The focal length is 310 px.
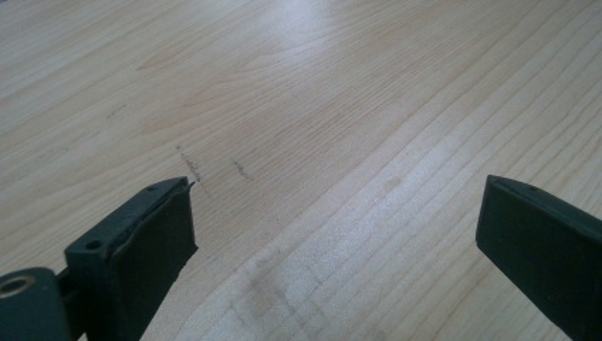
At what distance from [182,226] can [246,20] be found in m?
0.189

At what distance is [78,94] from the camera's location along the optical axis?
0.206 meters

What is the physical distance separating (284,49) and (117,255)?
0.586ft

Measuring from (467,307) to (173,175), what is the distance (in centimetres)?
15.2

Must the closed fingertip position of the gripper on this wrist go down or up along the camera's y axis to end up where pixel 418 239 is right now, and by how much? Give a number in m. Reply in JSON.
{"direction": "down", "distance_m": 0.023}

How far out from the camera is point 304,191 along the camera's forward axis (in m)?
0.155

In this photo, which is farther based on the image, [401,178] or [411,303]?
[401,178]

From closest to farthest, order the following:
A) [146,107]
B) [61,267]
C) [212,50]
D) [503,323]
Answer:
[503,323] → [61,267] → [146,107] → [212,50]

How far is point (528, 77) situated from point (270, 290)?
0.604ft

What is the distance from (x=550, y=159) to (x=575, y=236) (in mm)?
109

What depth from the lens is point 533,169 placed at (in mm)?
148

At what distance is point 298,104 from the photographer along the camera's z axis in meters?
0.183

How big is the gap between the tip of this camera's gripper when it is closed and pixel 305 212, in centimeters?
3.9

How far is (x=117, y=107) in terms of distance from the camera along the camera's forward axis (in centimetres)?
19.7

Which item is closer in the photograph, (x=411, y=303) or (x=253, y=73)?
(x=411, y=303)

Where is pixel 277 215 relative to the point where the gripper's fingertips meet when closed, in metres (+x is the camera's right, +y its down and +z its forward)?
(-0.021, 0.014, 0.036)

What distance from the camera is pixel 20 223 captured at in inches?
6.36

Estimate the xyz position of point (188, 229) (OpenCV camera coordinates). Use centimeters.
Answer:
(-3.3, 1.7, 9.0)

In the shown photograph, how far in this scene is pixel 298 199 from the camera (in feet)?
0.502

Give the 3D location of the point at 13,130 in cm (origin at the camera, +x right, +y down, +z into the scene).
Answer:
(-18.5, -2.6, 19.6)

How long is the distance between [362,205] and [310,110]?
0.215ft

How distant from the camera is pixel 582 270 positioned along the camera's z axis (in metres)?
0.064

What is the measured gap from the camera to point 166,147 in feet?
0.581

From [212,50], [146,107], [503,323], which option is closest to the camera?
[503,323]

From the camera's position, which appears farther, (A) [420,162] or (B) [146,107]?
(B) [146,107]

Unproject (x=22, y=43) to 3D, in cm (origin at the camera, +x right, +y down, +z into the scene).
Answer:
(-22.1, -10.0, 24.2)

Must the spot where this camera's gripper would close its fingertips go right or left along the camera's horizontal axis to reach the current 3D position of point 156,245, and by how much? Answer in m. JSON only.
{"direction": "left", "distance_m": 0.045}
